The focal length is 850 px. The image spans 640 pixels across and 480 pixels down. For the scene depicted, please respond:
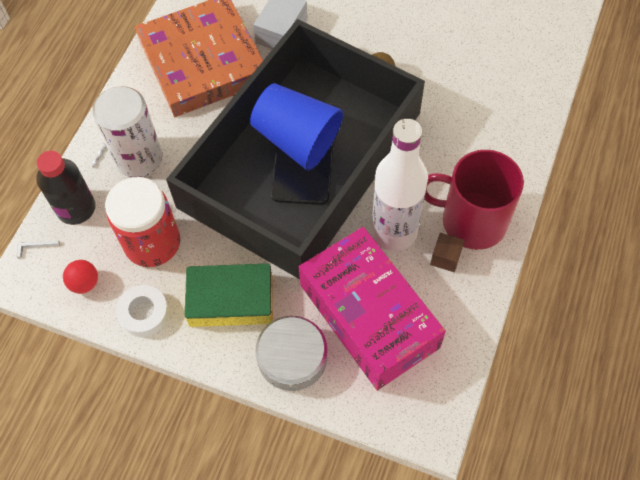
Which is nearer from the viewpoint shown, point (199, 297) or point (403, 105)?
point (199, 297)

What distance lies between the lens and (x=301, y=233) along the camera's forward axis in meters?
1.104

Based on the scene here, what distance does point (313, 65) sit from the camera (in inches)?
48.17

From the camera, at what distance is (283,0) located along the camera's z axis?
1230 mm

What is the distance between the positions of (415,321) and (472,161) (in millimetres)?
216

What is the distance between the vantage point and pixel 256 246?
1.070 m

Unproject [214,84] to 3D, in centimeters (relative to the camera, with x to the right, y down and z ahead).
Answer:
(-14.5, -21.4, 117.6)

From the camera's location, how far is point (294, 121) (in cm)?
107.1

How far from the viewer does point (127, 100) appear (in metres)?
1.057

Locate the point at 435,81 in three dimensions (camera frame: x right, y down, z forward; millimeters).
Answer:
(164, -225, 1211)

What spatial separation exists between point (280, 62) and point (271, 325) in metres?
0.380

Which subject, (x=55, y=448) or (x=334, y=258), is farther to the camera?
(x=55, y=448)

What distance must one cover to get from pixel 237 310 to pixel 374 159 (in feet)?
0.855

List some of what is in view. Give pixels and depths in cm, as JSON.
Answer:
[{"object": "hex key", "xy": [34, 244], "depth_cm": 110.0}, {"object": "can", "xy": [128, 131], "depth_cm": 105.0}]

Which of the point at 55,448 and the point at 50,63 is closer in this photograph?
the point at 55,448

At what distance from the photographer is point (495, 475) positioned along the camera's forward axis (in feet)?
6.200

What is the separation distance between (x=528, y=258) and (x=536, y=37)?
96.6cm

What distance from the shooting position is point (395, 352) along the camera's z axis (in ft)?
3.178
